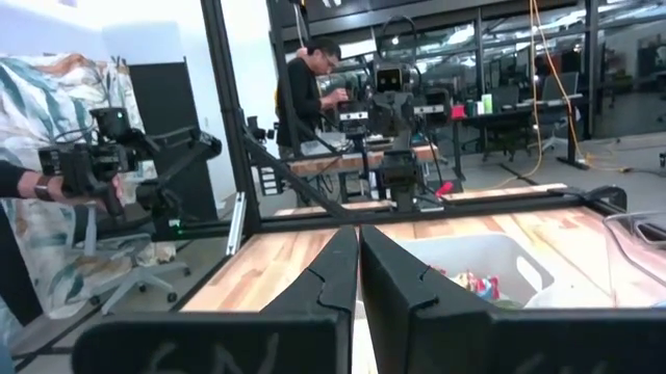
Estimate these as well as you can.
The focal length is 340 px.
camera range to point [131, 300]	226.9 centimetres.
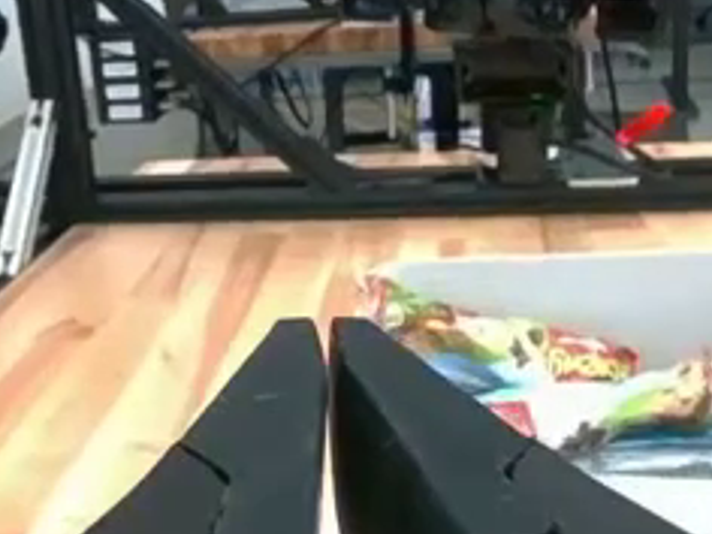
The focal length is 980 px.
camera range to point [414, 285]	43.5 centimetres.
